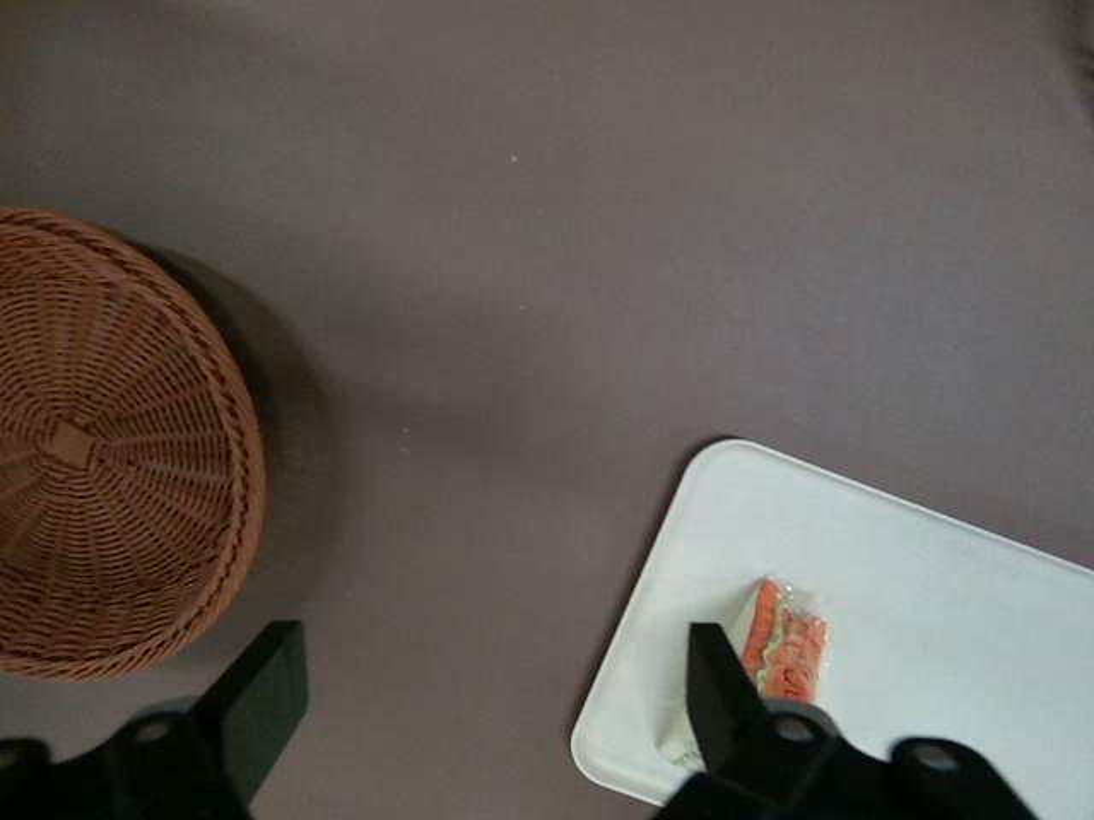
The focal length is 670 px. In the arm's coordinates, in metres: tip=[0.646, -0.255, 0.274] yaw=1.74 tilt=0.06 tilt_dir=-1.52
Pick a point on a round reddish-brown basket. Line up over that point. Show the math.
Round reddish-brown basket: at (134, 465)
Where the gripper would land: (556, 433)
Gap right in the picture ≈ -0.275 m
Gap up in the picture ≈ -0.018 m
Picture right, in the arm's axes = (cos(yaw), sin(yaw)) = (cos(1.74), sin(1.74)) = (-0.168, 0.986)
Picture up, in the arm's axes = (-sin(yaw), cos(yaw)) = (-0.986, -0.168)
Move = gap right * picture right + gap up * picture up = -0.275 * (-0.168, 0.986) + (-0.018) * (-0.986, -0.168) = (0.064, -0.268) m
Target = tip + move = (0.646, -0.255) + (0.064, -0.268) = (0.710, -0.523) m
Length of the move = sqrt(0.064^2 + (-0.268)^2) = 0.276 m
Lined up before the move (within 0.02 m)? 0.276 >= 0.02, so no
